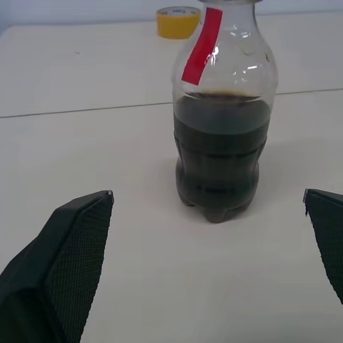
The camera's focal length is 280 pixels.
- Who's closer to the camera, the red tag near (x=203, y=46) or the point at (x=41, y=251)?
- the point at (x=41, y=251)
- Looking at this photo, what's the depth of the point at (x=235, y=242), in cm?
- 19.5 centimetres
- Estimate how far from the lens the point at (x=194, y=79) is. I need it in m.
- 0.160 metres
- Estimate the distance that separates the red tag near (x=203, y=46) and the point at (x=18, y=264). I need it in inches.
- 5.4 inches
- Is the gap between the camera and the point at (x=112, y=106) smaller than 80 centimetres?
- yep
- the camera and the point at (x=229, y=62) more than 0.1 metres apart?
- yep
